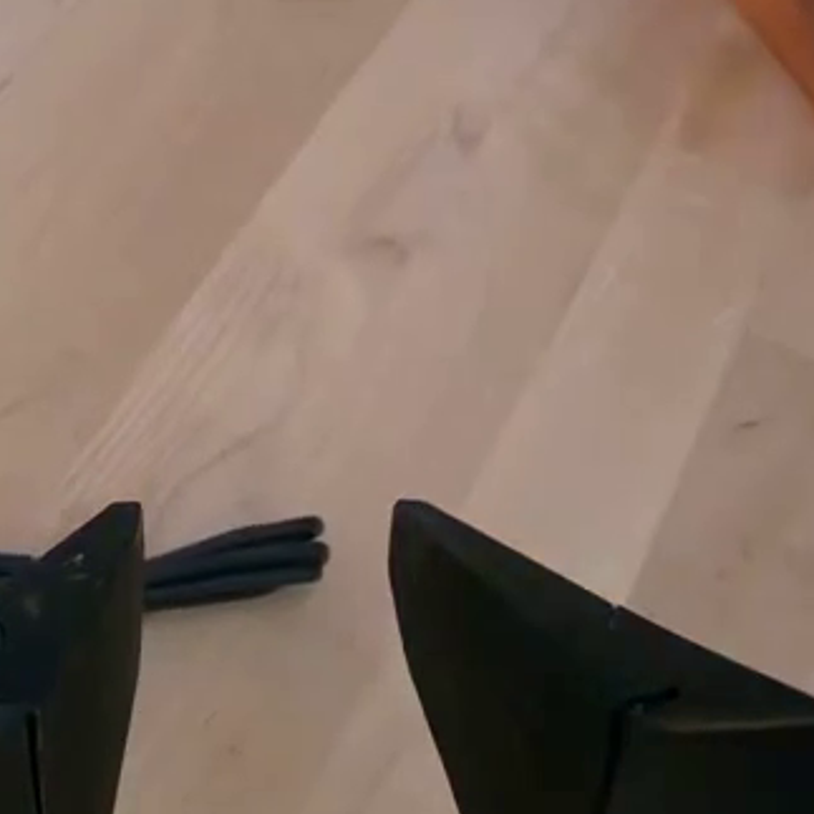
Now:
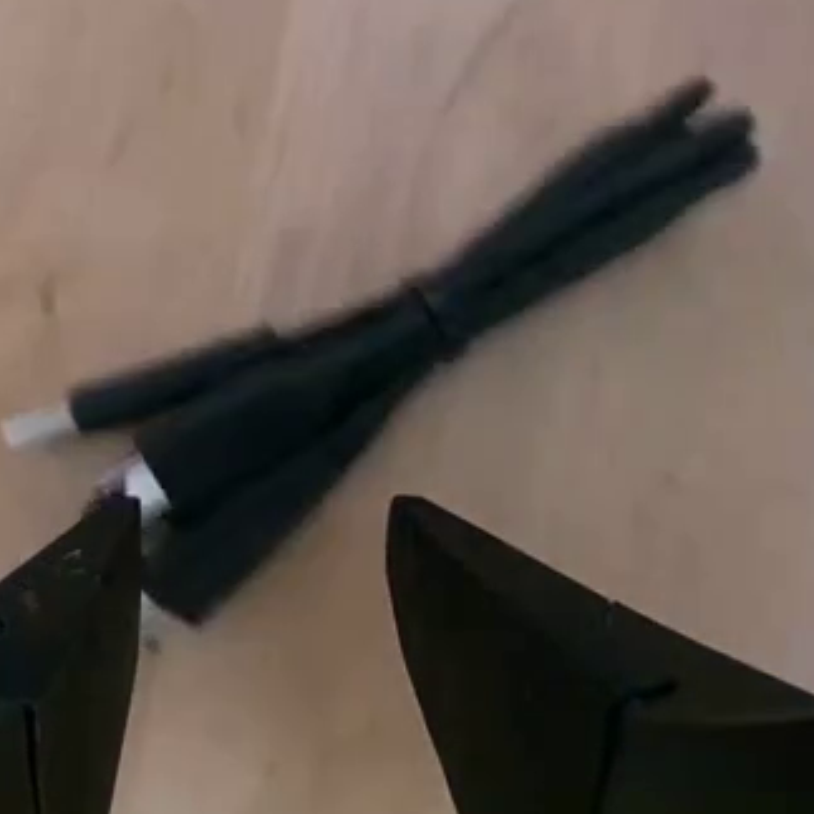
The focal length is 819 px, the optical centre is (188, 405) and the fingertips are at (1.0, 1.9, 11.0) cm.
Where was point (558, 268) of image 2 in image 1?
[205, 590]
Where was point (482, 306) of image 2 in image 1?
[148, 595]
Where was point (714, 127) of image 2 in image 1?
[307, 549]
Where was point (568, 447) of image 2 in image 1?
[180, 705]
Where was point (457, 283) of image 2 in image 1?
[145, 579]
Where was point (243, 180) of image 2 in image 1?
[64, 466]
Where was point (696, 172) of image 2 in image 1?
[294, 566]
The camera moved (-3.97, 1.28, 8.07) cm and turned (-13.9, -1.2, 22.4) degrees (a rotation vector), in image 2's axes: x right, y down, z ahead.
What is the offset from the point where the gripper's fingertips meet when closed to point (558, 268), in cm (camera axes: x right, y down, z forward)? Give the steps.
In image 1: (205, 590)
Lens distortion: small
Corrected for the turn = (205, 590) rotated by (13.9, 1.2, -22.4) degrees = (251, 370)
Disparity in x = 251 - 558 = -307 px
Pixels from centre = 251 - 188 = 63 px
Depth = (focal length * move right - pixels from centre * move ahead) / disparity = (819 * (-3.97) - 63 * 8.07) / (-307) = (-3251.43 - 508.41) / (-307) = -3759.84 / (-307) = 12.2 cm
Right of the camera = (x - centre x) * depth / focal length = (558 - 188) * 12.2 / 819 = 5.5 cm
Down from the camera = (y - centre y) * depth / focal length = (268 - 405) * 12.2 / 819 = -2.0 cm
Offset = (right, down, depth) - fingertips = (5.5, -2.0, 12.2) - (1.0, 1.9, 11.0) = (4.5, -3.9, 1.2) cm
Between the fingers? no
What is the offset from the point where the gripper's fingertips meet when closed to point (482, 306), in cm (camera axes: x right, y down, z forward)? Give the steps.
In image 1: (148, 595)
Lens distortion: small
Corrected for the turn = (148, 595) rotated by (13.9, 1.2, -22.4) degrees = (201, 395)
Disparity in x = 201 - 482 = -281 px
Pixels from centre = 201 - 188 = 13 px
Depth = (focal length * move right - pixels from centre * move ahead) / disparity = (819 * (-3.97) - 13 * 8.07) / (-281) = (-3251.43 - 104.91) / (-281) = -3356.34 / (-281) = 11.9 cm
Right of the camera = (x - centre x) * depth / focal length = (482 - 188) * 11.9 / 819 = 4.3 cm
Down from the camera = (y - centre y) * depth / focal length = (306 - 405) * 11.9 / 819 = -1.4 cm
Offset = (right, down, depth) - fingertips = (4.3, -1.4, 11.9) - (1.0, 1.9, 11.0) = (3.3, -3.3, 0.9) cm
Between the fingers? no
